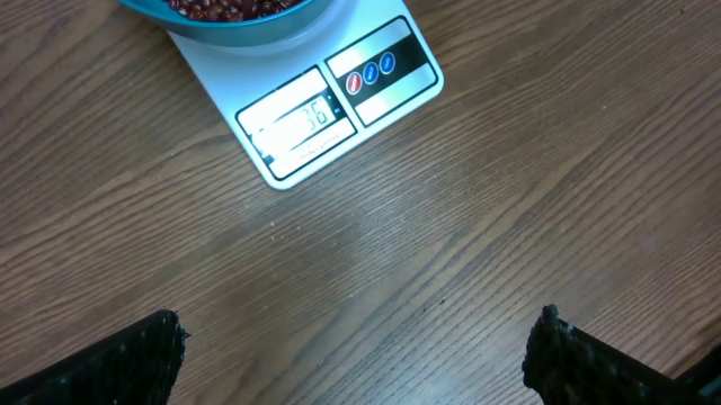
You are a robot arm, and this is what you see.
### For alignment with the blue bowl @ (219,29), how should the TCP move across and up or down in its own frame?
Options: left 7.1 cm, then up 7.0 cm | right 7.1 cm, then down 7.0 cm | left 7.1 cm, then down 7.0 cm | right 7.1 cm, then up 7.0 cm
left 7.1 cm, then up 7.0 cm

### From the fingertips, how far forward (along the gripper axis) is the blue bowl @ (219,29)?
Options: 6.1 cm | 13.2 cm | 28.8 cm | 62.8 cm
13.2 cm

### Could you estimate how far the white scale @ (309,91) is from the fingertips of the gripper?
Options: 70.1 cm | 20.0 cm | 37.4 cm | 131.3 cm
20.0 cm

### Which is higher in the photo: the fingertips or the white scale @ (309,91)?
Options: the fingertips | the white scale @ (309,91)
the white scale @ (309,91)

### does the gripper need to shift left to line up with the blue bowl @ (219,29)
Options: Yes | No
Yes

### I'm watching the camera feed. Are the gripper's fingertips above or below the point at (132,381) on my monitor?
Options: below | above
above

